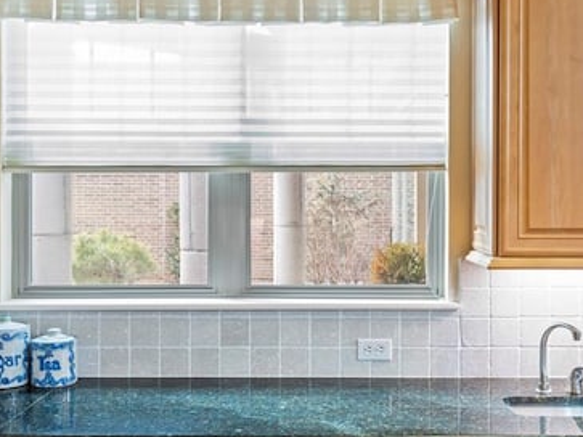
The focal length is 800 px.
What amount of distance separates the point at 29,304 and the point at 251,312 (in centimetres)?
75

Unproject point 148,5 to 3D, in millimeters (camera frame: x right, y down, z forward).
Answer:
(-473, -706, 2637)

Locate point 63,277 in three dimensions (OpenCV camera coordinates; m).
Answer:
(-0.81, 0.21, 2.88)

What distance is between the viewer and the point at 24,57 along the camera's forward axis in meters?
2.73

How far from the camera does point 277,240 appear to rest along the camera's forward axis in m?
2.86

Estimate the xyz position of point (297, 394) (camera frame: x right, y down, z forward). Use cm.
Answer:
(2, 55, 253)

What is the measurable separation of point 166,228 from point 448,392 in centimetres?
113

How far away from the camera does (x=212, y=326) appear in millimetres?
2752

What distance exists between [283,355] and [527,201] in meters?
0.98

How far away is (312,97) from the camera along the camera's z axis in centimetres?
272

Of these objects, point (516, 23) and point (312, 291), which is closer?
point (516, 23)

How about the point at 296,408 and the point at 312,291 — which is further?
the point at 312,291

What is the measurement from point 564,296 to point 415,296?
0.51 metres

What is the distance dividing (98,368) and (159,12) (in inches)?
48.1

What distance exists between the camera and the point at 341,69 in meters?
2.71

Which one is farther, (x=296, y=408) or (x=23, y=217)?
(x=23, y=217)

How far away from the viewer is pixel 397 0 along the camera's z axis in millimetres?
2630

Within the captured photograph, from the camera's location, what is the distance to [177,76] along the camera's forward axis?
2718 mm

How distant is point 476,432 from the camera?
2119 mm

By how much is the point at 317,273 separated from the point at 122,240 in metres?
0.71

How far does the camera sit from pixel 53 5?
2.63 m
